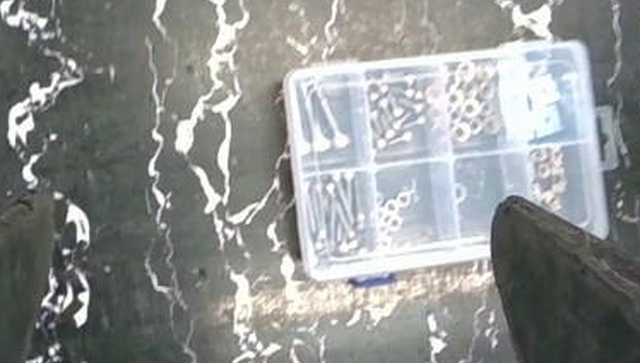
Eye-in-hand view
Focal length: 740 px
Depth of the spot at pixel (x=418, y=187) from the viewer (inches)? 18.9 in
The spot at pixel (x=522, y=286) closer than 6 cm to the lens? No
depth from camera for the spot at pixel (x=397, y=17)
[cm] 50.9 cm
